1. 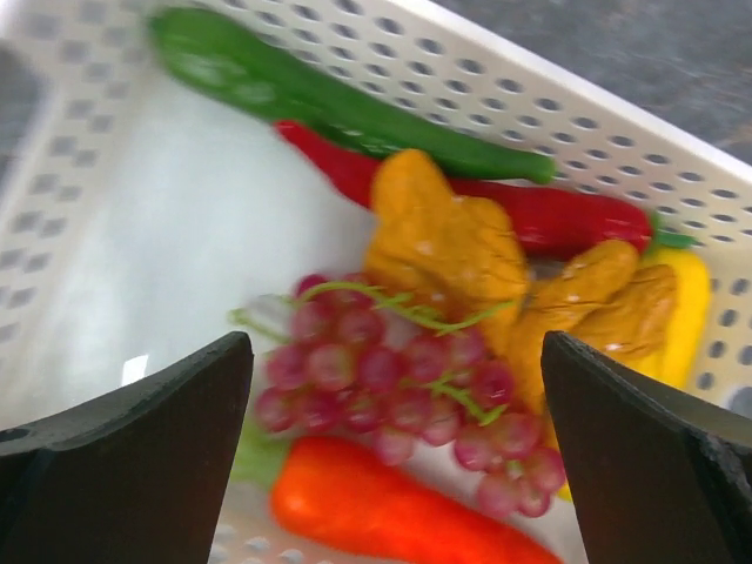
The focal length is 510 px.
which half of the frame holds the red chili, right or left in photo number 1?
Right
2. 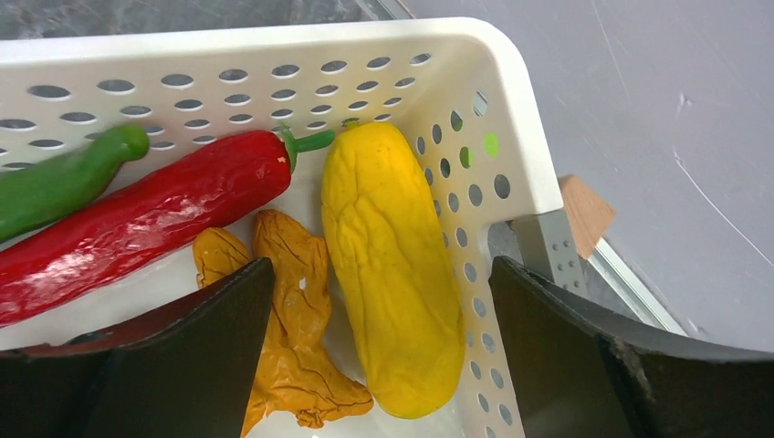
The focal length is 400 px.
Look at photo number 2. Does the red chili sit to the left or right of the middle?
Left
